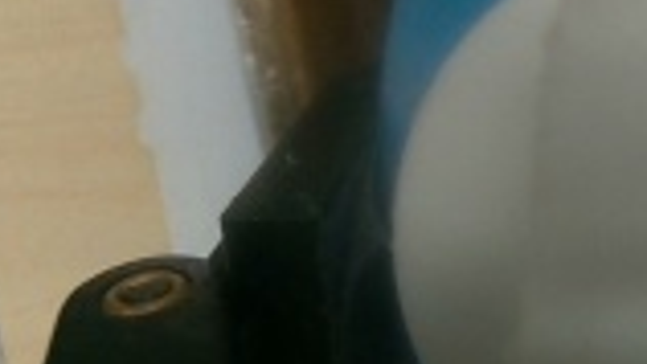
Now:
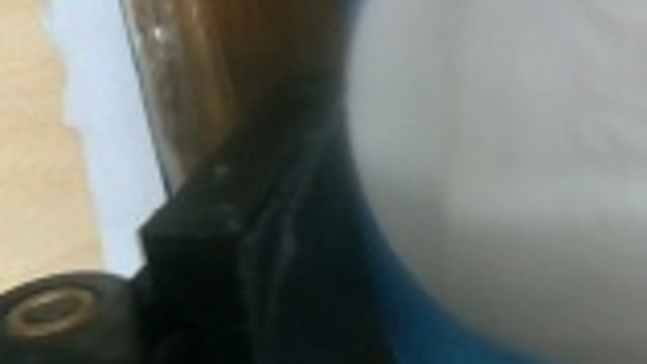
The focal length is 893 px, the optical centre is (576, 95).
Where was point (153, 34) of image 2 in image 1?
[256, 71]
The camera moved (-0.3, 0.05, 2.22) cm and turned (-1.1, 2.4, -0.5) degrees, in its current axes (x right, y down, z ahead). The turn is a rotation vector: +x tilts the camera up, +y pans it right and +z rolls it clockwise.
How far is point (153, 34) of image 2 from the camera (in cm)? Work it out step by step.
Same point in image 1: (256, 71)
Lens distortion: small
Corrected for the turn = (256, 71) rotated by (1.1, -2.4, 0.5) degrees = (213, 50)
Shift in x = 213 - 153 = 60 px
Pixels from centre = 213 - 576 = -363 px
Depth = (focal length * move right - pixels from centre * move ahead) / shift = (893 * (-0.3) - (-363) * 2.22) / 60 = (-267.9 - (-805.86)) / 60 = 537.96 / 60 = 9.0 cm
